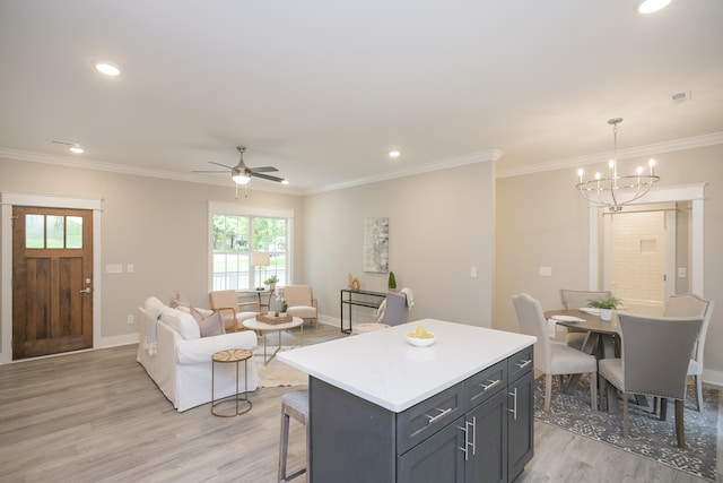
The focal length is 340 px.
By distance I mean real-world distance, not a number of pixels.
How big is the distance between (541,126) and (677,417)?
2798 millimetres

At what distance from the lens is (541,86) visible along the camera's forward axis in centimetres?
276

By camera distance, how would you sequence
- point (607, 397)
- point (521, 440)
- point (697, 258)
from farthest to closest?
point (697, 258) → point (607, 397) → point (521, 440)

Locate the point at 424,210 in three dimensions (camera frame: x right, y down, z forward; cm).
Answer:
(97, -47, 532)

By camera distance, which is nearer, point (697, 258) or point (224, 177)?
point (697, 258)

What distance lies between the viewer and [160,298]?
225 inches

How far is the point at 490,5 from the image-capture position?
1838 mm

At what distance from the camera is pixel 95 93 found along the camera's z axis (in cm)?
290

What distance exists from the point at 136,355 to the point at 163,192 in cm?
261

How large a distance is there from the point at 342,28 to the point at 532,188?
4.26 metres

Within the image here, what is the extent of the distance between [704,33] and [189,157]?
5360 mm

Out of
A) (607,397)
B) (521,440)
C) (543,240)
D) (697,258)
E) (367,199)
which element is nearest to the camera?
(521,440)

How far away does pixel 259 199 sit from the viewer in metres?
6.94

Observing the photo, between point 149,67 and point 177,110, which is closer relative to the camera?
point 149,67

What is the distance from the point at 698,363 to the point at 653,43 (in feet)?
9.23

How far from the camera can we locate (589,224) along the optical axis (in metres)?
4.69

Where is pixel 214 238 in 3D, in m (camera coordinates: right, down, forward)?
(-2.74, -0.06, 6.41)

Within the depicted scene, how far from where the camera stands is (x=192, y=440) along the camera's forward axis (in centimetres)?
274

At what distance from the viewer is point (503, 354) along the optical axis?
197 centimetres

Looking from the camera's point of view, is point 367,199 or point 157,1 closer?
point 157,1

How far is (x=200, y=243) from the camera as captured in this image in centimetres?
618

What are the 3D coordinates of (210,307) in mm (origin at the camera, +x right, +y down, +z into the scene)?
(-2641, 1147, 6031)

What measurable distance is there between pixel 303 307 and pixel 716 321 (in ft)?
18.3
